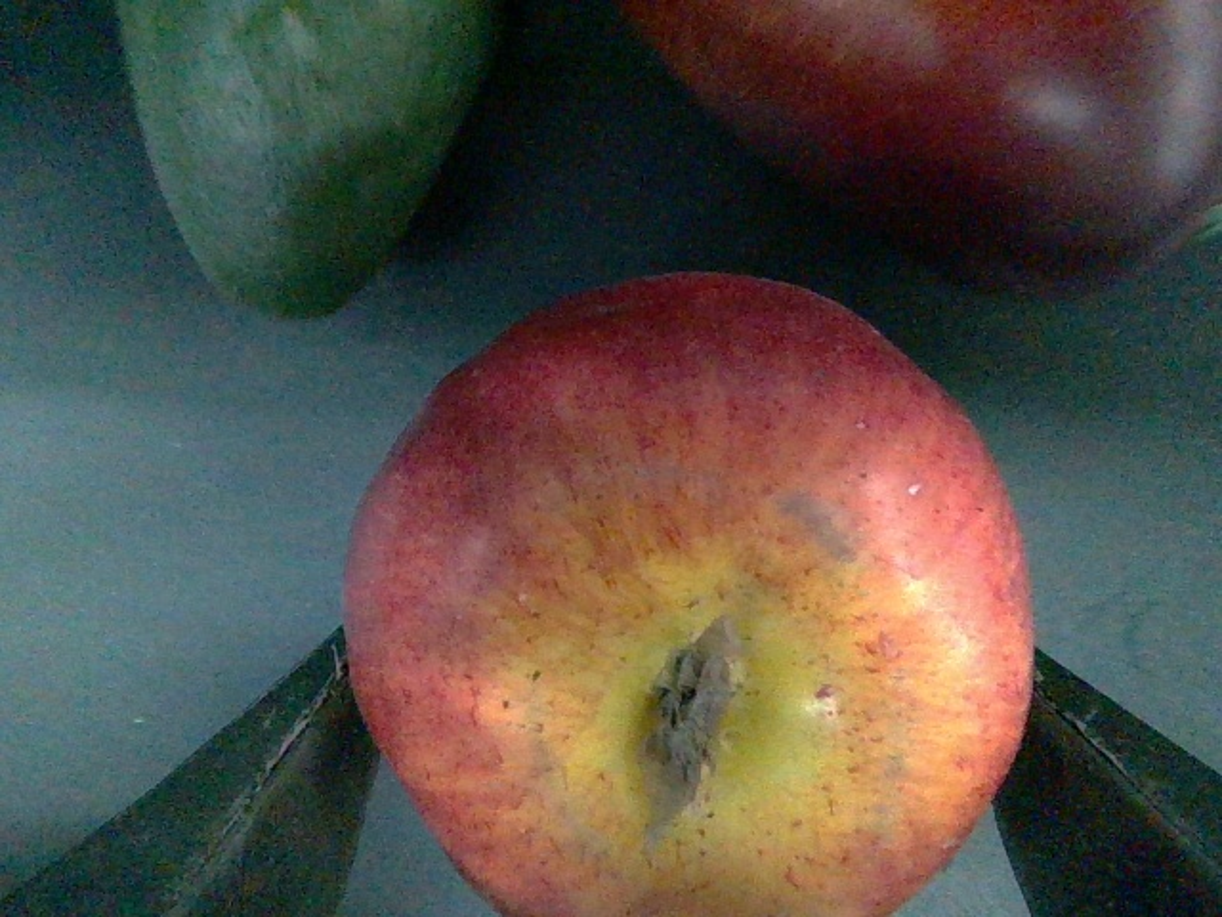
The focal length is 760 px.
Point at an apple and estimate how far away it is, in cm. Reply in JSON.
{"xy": [690, 612], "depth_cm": 6.0}
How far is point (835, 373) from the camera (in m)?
0.064
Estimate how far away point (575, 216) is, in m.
0.146
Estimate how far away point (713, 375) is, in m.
0.063
